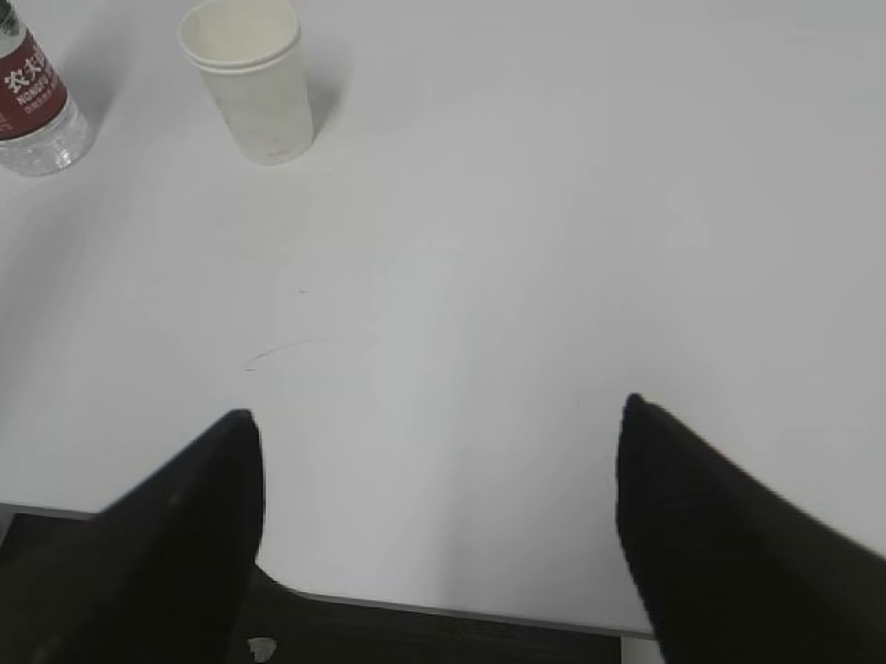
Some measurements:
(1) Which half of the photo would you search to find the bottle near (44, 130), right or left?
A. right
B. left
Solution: B.
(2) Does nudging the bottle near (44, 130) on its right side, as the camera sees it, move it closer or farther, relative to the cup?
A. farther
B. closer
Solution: A.
